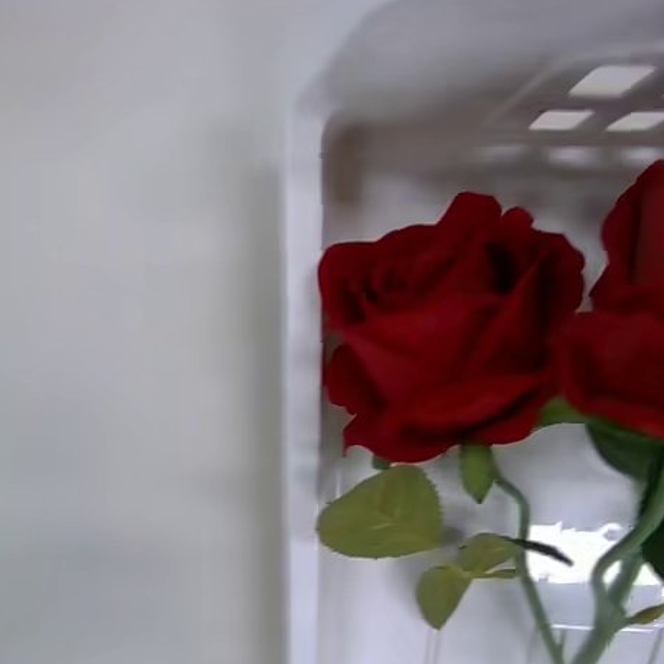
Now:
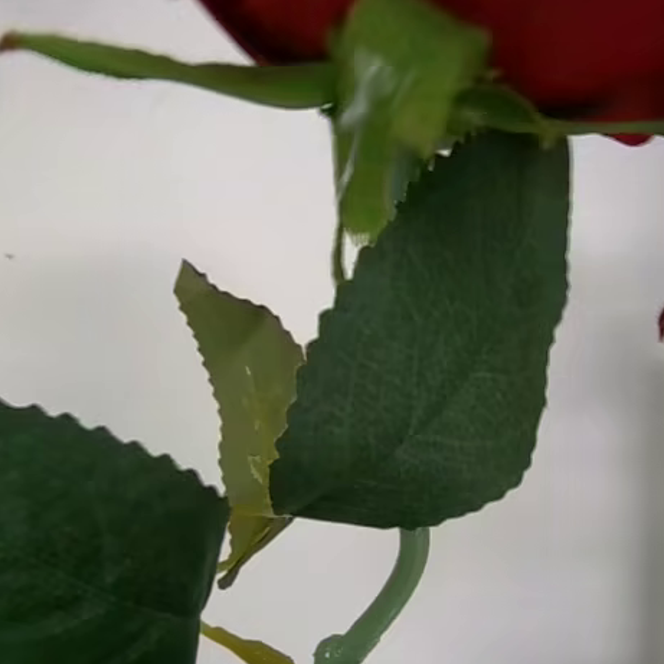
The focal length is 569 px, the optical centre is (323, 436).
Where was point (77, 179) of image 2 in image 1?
out of view
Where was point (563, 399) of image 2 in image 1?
[169, 205]
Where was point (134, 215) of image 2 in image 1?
out of view
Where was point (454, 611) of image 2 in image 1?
[86, 405]
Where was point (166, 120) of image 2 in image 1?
out of view
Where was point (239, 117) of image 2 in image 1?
out of view
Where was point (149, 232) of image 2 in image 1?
out of view
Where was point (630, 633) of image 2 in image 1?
[245, 441]
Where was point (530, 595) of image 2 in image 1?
[153, 397]
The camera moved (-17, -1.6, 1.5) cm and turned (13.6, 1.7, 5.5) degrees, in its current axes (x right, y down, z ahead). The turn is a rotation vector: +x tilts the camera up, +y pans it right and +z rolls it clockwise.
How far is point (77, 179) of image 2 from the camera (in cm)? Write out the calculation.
In image 1: out of view, so can't triangulate
Depth ≈ 21.6 cm
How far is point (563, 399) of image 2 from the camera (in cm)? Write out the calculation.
In image 1: (169, 205)
Lens distortion: small
Corrected for the turn = (169, 205) rotated by (-13.6, -1.7, -5.5) degrees = (147, 365)
Disparity in x = 147 − 563 = -416 px
Pixels from centre = 147 − 323 = -176 px
Depth = (focal length × move right − pixels from centre × move ahead) / disparity = (569 × (-17) − (-176) × 1.5) / (-416) = (-9673 − (-264)) / (-416) = -9409 / (-416) = 22.6 cm
